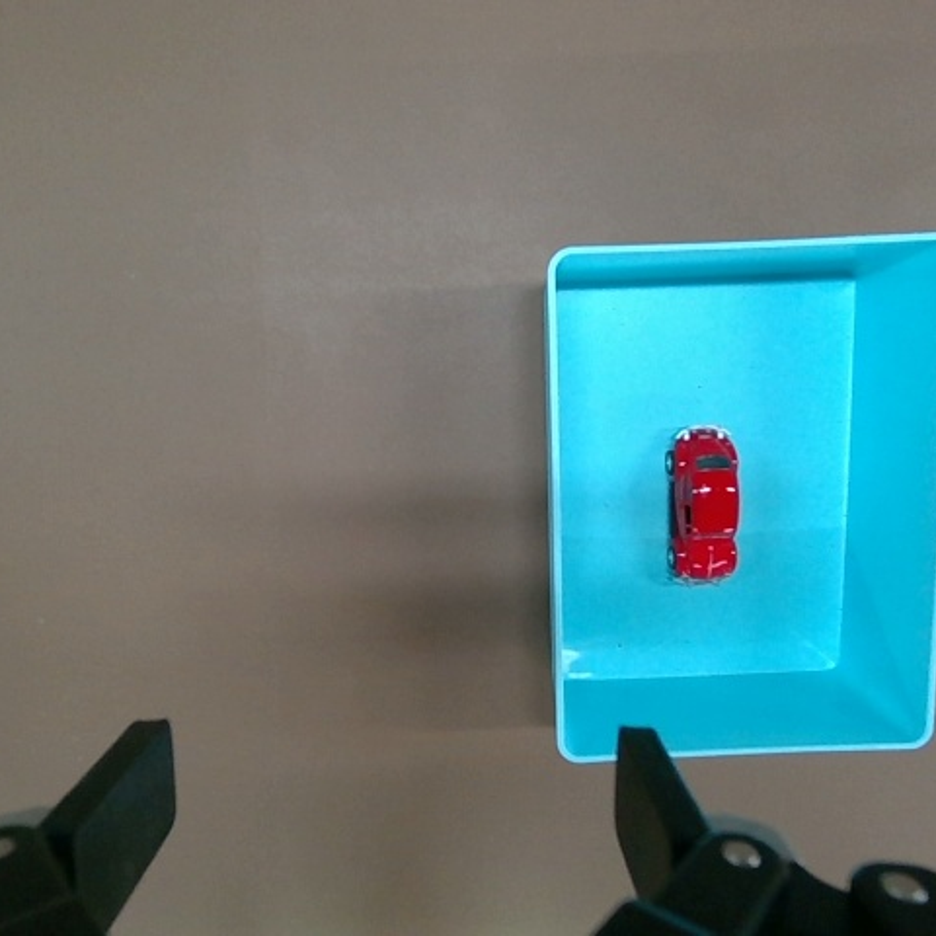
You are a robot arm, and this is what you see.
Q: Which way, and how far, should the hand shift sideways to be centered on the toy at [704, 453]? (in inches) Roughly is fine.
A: right: 7
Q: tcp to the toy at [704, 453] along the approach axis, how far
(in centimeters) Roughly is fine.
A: 36
